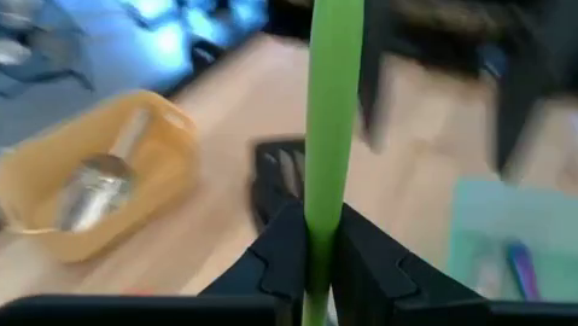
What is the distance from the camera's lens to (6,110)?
7.086ft

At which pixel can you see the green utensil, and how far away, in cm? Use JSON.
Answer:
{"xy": [328, 87], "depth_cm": 7.1}

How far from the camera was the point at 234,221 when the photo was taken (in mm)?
445

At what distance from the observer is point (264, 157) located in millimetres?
461

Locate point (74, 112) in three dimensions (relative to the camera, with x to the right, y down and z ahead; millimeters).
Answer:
(-1192, -277, 2112)

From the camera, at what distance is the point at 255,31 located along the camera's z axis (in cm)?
76.8

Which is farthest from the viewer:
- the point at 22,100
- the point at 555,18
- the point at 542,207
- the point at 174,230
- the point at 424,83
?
the point at 22,100

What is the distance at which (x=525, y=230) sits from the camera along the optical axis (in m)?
0.393

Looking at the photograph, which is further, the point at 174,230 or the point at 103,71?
the point at 103,71

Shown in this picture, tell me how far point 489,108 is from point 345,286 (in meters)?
0.572

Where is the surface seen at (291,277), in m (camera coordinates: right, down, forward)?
(0.000, 0.019, 0.065)

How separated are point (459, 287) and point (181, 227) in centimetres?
41.1

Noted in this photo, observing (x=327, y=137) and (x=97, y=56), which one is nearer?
(x=327, y=137)

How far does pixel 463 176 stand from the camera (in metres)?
0.477

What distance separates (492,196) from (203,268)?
293mm

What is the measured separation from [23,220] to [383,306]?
0.466 m

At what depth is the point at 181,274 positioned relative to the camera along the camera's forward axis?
0.399 m

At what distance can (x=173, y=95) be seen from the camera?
0.622 meters
